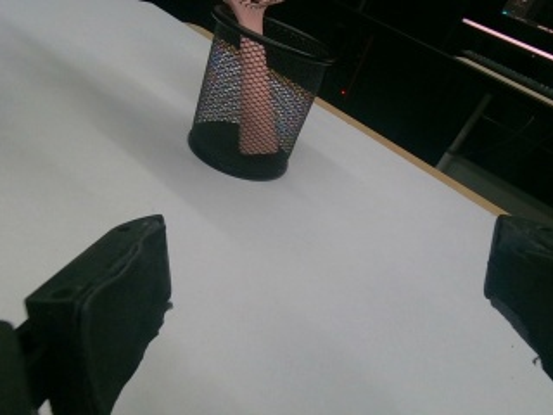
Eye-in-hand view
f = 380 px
**Question:** What's the z-distance of the point at x=382, y=374 from the camera (centimeters)?
**Answer:** 17.8

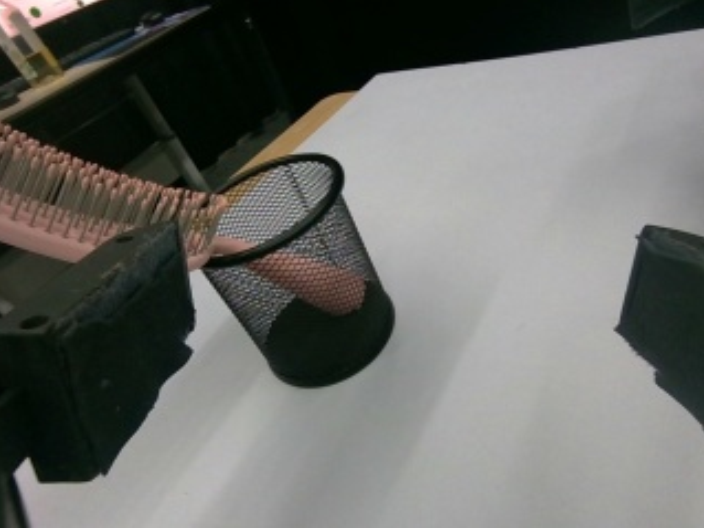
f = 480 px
**Question:** What's the z-distance of the pink hairbrush seen at x=27, y=199 from the camera (centimeters)?
**Answer:** 15.4

